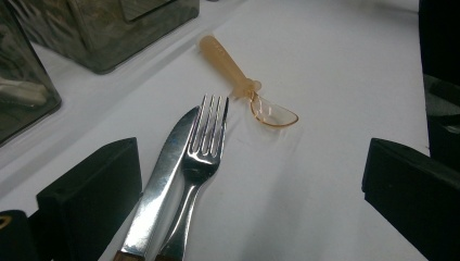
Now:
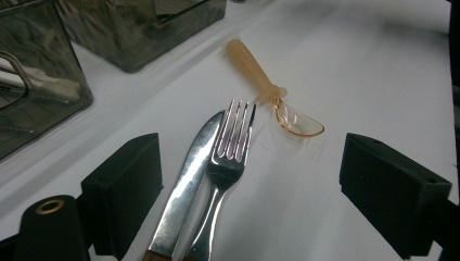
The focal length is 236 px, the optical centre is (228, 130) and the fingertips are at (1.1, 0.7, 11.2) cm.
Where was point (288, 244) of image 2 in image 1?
[265, 235]
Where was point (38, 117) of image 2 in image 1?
[2, 123]
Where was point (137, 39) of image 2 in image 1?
[106, 39]
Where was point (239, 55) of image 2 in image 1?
[213, 51]
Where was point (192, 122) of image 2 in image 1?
[166, 120]
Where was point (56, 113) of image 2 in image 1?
[21, 118]
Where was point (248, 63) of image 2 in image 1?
[222, 59]
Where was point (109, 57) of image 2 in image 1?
[78, 59]
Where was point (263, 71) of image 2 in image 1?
[236, 65]
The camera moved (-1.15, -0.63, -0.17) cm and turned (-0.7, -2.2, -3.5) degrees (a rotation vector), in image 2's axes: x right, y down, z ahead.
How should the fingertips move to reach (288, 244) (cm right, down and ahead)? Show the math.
Match in image 1: (265, 235)
Lens distortion: small
With the camera's turn undone = (265, 235) rotated by (0.7, 2.2, 3.5) degrees = (268, 235)
Disparity in x = 268 - 288 = -20 px
Pixels from centre = 268 - 228 = 40 px
Depth = (focal length * move right - pixels from centre * move ahead) / disparity = (236 * (-1.15) - 40 * (-0.17)) / (-20) = (-271.4 - (-6.8)) / (-20) = -264.6 / (-20) = 13.2 cm
Right of the camera = (x - centre x) * depth / focal length = (288 - 228) * 13.2 / 236 = 3.4 cm
Down from the camera = (y - centre y) * depth / focal length = (244 - 130) * 13.2 / 236 = 6.4 cm
Offset = (right, down, depth) - fingertips = (3.4, 6.4, 13.2) - (1.1, 0.7, 11.2) = (2.3, 5.7, 2.0) cm
Would the fingertips close on that exact spot? no
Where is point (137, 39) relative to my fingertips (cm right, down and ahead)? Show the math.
Match in image 1: (106, 39)
Lens distortion: small
With the camera's turn undone = (106, 39) rotated by (0.7, 2.2, 3.5) degrees = (122, 30)
Disparity in x = 122 - 137 = -15 px
Pixels from centre = 122 - 228 = -106 px
Depth = (focal length * move right - pixels from centre * move ahead) / disparity = (236 * (-1.15) - (-106) * (-0.17)) / (-15) = (-271.4 - 18.02) / (-15) = -289.42 / (-15) = 19.3 cm
Right of the camera: about -7.6 cm
Down from the camera: about -7.4 cm
Offset = (right, down, depth) - fingertips = (-7.6, -7.4, 19.3) - (1.1, 0.7, 11.2) = (-8.7, -8.1, 8.1) cm
Would the fingertips close on that exact spot? no
